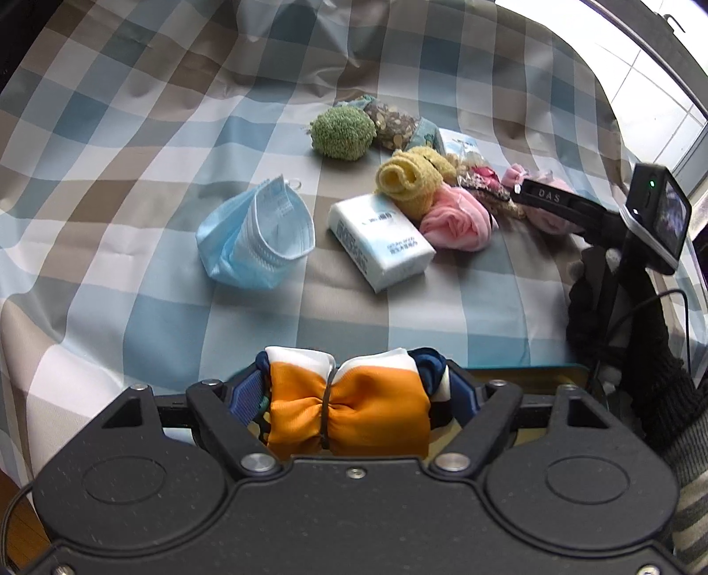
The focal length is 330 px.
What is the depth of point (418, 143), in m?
0.342
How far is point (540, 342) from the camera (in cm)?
25.4
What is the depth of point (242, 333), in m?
0.211
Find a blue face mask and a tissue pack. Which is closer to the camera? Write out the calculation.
Blue face mask: pixel (252, 240), depth ≈ 18.9 cm
Tissue pack: pixel (377, 236), depth ≈ 23.9 cm
Comparison: 18.9 < 23.9
Closer: blue face mask
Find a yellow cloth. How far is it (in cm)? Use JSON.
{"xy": [406, 178], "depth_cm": 24.9}
